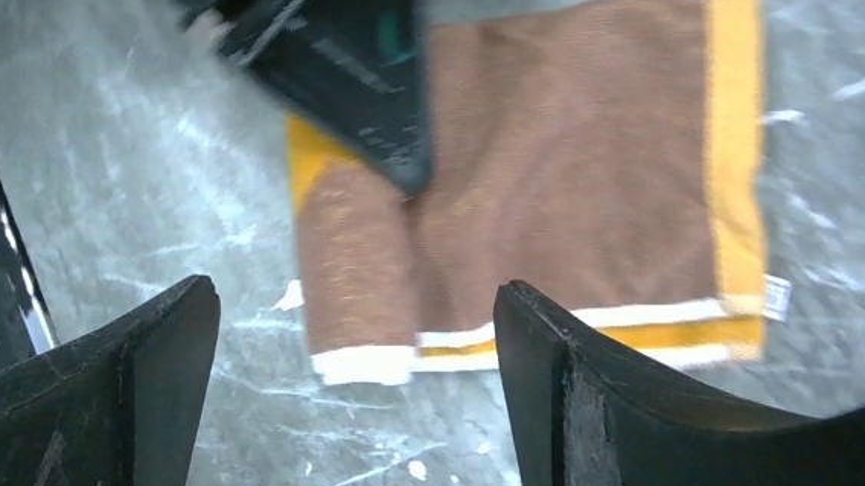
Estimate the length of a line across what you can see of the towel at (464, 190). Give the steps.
Actual span ≈ 15.7 cm
Opposite edges: (294, 201), (753, 174)
Span in pixels = √((753 - 294)² + (201 - 174)²) = 460 px
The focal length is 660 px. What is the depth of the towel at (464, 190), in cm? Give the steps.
Depth = focal length · actual span / span in pixels = 660 · 15.7 / 460 = 22.5 cm
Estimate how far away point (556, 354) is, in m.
0.096
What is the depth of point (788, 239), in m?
0.244
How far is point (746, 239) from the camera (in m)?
0.223
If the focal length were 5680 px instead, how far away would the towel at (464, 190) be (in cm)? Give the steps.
Depth = focal length · actual span / span in pixels = 5680 · 15.7 / 460 = 193.9 cm
